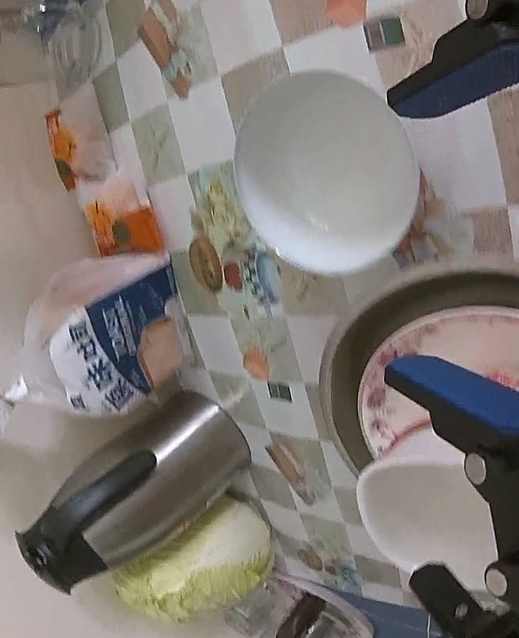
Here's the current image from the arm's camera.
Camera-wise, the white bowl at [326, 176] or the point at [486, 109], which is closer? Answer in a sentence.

It's the point at [486, 109].

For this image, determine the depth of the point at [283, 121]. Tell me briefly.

Depth: 228 millimetres.

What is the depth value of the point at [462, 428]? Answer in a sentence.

The camera is 83 millimetres from the point at [462, 428].

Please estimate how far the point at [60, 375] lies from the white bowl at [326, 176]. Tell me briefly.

Best guess: 271 millimetres.

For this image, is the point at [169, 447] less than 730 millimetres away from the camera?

yes

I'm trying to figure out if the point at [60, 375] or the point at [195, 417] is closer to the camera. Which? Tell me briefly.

The point at [60, 375].

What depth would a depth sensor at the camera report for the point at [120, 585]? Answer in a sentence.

It's about 412 millimetres away.

